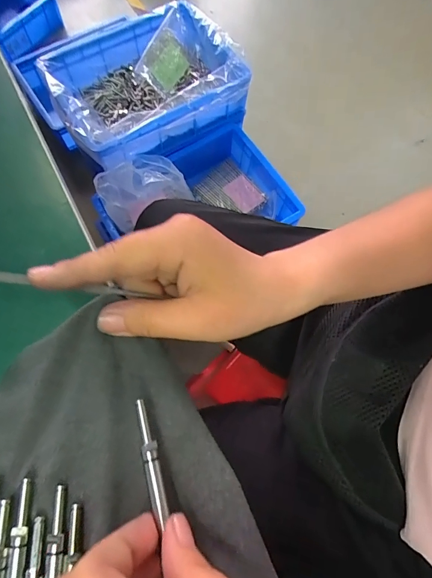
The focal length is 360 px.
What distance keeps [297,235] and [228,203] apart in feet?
1.529

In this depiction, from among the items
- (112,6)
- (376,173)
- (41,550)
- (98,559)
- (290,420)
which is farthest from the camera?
(376,173)

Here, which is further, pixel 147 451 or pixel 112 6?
pixel 112 6

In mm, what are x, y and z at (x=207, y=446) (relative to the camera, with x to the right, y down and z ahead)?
(-4, 80, 184)

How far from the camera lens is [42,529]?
0.168 m

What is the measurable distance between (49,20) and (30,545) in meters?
1.308

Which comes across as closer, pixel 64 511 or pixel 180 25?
pixel 64 511

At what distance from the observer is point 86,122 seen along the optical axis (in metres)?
0.708

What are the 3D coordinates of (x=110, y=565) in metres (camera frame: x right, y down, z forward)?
(-0.038, 0.098, 0.129)

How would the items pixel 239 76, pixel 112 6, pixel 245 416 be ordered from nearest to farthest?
pixel 245 416, pixel 239 76, pixel 112 6

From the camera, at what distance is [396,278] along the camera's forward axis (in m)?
0.268

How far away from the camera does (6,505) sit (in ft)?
0.546

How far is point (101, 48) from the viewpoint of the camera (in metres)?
0.787

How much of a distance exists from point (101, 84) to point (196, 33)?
245 millimetres

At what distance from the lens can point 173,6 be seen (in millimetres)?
777

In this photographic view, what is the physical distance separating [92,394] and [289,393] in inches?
10.87

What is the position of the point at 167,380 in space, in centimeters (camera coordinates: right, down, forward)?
(-2.6, 4.9, 19.3)

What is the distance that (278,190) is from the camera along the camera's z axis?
85.2 cm

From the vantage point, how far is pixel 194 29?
79.7cm

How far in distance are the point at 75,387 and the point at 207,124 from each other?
787 millimetres

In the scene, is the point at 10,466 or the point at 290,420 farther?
the point at 290,420

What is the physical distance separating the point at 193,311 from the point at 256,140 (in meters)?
1.339

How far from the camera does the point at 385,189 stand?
153.6 centimetres
